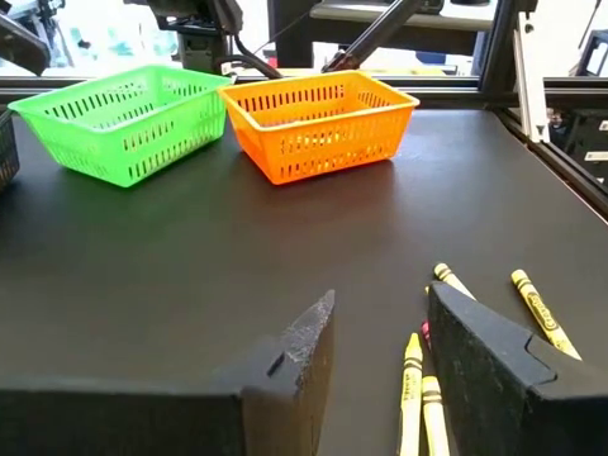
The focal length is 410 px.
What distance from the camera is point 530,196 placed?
33.5 cm

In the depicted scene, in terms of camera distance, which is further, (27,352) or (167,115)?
(167,115)

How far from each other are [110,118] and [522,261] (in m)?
0.389

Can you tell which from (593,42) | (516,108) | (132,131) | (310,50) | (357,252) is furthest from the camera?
(593,42)

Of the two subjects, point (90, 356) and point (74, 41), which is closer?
point (90, 356)

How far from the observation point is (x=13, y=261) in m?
0.276

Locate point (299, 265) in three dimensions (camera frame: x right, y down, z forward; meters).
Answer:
(-0.002, 0.025, 0.270)

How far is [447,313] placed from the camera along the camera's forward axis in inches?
3.29

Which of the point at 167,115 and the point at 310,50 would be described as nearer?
the point at 167,115

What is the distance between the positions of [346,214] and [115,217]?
17.2cm

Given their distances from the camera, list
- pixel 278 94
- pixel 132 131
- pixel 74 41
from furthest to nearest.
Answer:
pixel 74 41 → pixel 278 94 → pixel 132 131

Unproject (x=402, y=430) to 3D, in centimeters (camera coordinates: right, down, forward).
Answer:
(4.2, 8.7, 17.3)

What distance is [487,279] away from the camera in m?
0.256

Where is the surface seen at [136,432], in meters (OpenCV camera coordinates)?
(-0.016, 0.019, 0.039)

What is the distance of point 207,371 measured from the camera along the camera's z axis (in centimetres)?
20.7

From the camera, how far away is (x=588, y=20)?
105.50 inches

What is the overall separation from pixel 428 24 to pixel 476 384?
73.0 centimetres

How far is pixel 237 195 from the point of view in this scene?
339 millimetres

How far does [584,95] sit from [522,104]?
139mm

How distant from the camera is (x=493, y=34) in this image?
465mm

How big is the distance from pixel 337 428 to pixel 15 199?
1.009ft

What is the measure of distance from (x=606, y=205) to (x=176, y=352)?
0.342m

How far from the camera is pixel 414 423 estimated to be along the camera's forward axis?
17.3 cm
